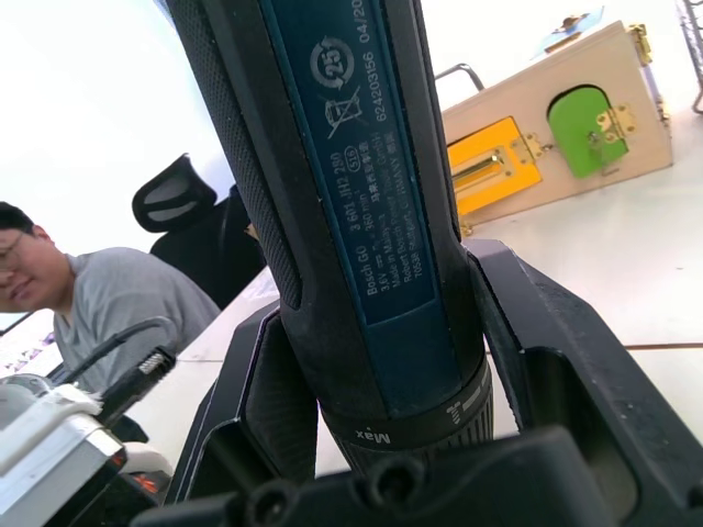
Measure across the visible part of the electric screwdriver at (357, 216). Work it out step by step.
Physical size ≈ 3.0 cm
Opposite edges: (259, 236), (453, 198)
Apparent size = √((453 - 259)² + (236 - 198)²) = 198 px
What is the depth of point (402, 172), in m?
0.061
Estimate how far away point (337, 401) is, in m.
0.077
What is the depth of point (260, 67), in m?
0.054
